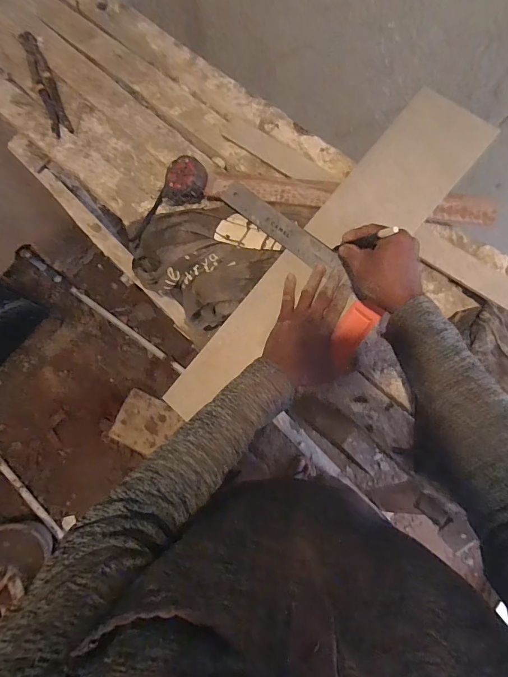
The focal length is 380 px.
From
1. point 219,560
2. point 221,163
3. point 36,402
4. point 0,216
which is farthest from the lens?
point 36,402

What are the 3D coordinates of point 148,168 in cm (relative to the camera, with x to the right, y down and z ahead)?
(-18.1, -29.3, 64.7)

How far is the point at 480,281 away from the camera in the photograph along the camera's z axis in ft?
1.684

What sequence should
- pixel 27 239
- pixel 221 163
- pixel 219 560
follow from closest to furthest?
pixel 219 560
pixel 221 163
pixel 27 239

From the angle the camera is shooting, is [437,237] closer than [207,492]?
No

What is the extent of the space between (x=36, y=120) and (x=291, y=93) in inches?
23.29

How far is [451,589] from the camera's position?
268mm

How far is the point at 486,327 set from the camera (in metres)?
0.487

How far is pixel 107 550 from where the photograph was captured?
30.0cm

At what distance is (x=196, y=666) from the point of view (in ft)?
0.639

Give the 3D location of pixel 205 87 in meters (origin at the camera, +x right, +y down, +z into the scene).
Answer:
(-0.085, -0.442, 0.661)

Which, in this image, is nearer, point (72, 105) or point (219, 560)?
point (219, 560)

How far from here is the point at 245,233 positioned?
22.96 inches

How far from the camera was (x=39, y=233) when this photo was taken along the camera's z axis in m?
1.345

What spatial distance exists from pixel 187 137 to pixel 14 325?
3.939 feet

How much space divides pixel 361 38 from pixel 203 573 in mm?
862

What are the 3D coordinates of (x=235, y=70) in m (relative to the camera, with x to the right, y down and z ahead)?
(-0.049, -0.697, 0.974)

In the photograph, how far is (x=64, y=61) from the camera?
27.62 inches

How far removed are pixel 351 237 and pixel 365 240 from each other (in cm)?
2.0

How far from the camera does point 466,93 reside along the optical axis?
65.1 cm

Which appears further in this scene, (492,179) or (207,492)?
(492,179)

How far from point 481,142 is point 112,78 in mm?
631

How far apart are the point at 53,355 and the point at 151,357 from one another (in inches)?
16.79
